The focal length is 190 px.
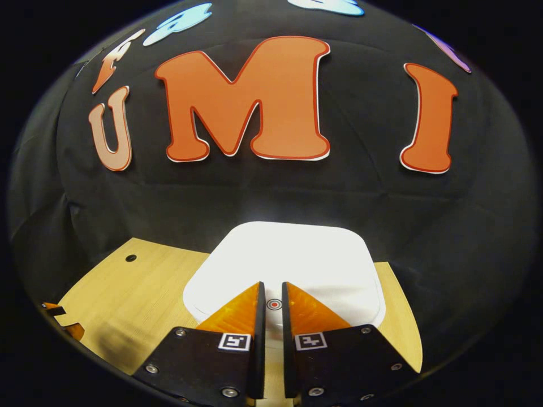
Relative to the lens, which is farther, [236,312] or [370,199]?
[370,199]

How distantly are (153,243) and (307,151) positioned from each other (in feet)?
1.931

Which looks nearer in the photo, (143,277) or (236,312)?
(236,312)

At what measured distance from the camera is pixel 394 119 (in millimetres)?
249

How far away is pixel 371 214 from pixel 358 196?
0.225ft

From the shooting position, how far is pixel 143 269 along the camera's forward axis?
40.5 cm

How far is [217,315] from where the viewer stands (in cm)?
8.5

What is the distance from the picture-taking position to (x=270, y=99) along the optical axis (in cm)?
26.2

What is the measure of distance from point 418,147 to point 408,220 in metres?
0.214

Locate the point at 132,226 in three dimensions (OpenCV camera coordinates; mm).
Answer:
(-500, 90, 510)

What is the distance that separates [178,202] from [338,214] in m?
0.390

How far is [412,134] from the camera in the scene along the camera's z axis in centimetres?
25.6

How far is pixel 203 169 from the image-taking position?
361 mm

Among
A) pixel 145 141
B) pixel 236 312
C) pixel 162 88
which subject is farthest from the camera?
pixel 145 141

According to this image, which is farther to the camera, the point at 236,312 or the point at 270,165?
the point at 270,165

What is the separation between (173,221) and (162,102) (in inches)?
14.05

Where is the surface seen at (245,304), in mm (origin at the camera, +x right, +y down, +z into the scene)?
(-17, 76, 103)

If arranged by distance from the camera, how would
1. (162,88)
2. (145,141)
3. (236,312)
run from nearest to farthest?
(236,312) → (162,88) → (145,141)

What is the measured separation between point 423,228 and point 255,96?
0.549 meters

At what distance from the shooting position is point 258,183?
36.5 cm

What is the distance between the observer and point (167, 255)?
0.479m

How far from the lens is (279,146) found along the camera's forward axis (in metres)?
0.312

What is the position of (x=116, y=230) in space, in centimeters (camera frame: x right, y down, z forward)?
(-63.7, 12.2, 53.3)
